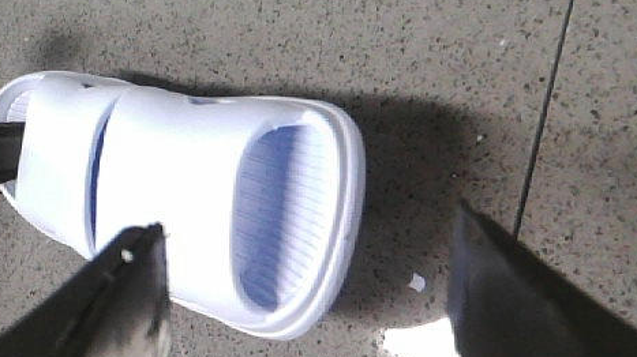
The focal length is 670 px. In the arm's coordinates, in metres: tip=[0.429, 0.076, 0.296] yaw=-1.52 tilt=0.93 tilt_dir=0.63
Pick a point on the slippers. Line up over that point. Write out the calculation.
Slippers: at (201, 184)
Where the gripper would land: (604, 310)
Offset right in the image ≈ -0.124 m
Offset up in the image ≈ 0.051 m
Image right, in the arm's axes = (cos(yaw), sin(yaw)) = (cos(-1.52), sin(-1.52)) = (0.051, -0.999)
Image up, in the arm's axes = (-sin(yaw), cos(yaw)) = (0.999, 0.051)
Move = offset right · image right + offset up · image up = -0.124 · (0.051, -0.999) + 0.051 · (0.999, 0.051) = (0.045, 0.126) m
Target = tip + move = (0.429, 0.076) + (0.045, 0.126) = (0.474, 0.202) m
Length of the move = √(0.045² + 0.126²) = 0.134 m
Lined up already (within 0.02 m)? 0.134 ≥ 0.02, so no
